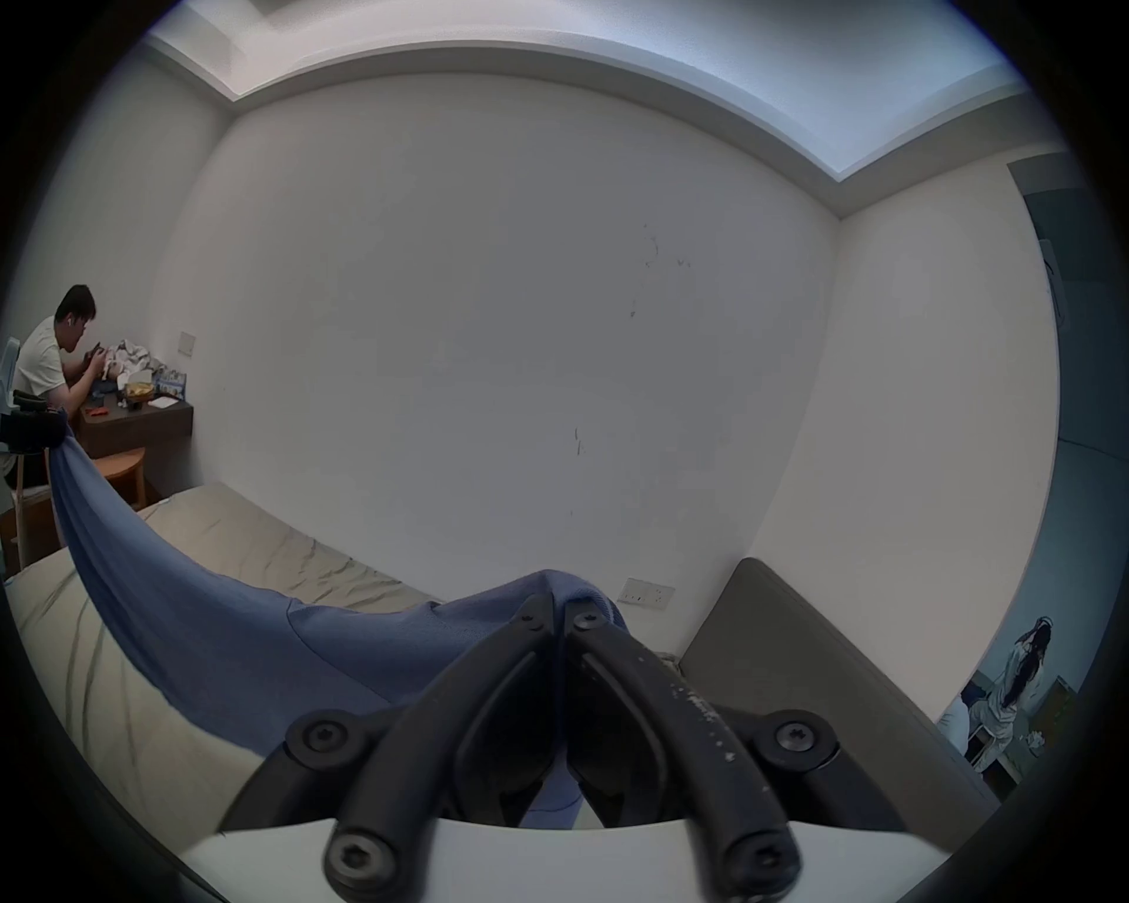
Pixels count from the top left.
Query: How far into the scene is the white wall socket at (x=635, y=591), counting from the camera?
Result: about 1004 mm
